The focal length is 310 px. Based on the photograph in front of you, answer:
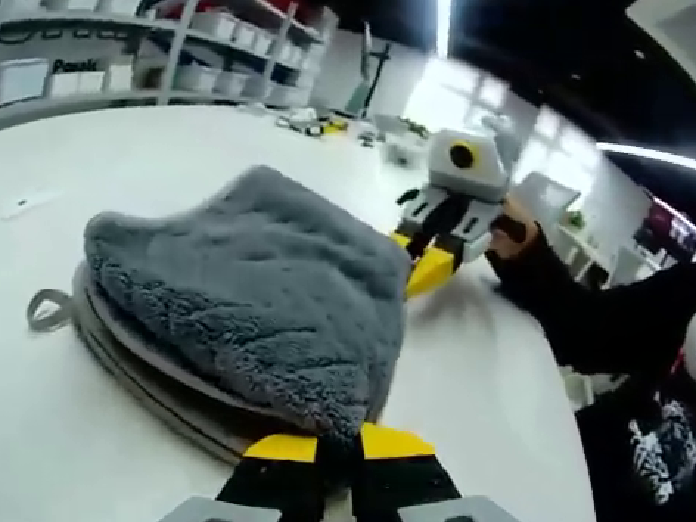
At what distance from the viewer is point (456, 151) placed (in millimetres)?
265

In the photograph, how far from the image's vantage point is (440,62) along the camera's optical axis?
4.740 metres

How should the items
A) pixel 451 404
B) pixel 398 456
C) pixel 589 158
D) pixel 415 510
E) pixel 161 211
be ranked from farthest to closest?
1. pixel 589 158
2. pixel 161 211
3. pixel 451 404
4. pixel 398 456
5. pixel 415 510

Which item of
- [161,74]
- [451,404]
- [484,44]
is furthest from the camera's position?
[484,44]

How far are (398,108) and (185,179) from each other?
18.663 ft

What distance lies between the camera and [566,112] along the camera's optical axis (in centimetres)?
426.0

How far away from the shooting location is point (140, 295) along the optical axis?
0.339 feet

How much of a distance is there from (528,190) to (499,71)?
4.926 metres

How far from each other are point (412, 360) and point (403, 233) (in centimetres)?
11.4

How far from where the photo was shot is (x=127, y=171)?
0.327m

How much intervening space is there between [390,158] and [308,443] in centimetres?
120.0

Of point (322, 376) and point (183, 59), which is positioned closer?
point (322, 376)

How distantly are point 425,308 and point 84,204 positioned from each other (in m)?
0.361

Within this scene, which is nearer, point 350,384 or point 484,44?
point 350,384

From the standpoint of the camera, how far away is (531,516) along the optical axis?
11.8cm

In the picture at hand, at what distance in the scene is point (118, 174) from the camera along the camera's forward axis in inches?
12.26

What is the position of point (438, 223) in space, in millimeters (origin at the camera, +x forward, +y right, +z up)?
(297, 89, 38)

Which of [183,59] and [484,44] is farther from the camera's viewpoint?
[484,44]

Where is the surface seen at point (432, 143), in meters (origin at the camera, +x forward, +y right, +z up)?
(0.284, 0.083, 0.115)

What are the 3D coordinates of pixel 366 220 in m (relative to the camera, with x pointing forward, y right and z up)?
(0.442, 0.026, 0.058)

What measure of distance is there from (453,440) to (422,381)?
0.161 feet

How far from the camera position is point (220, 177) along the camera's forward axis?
40.1 cm

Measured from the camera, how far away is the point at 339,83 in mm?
4984
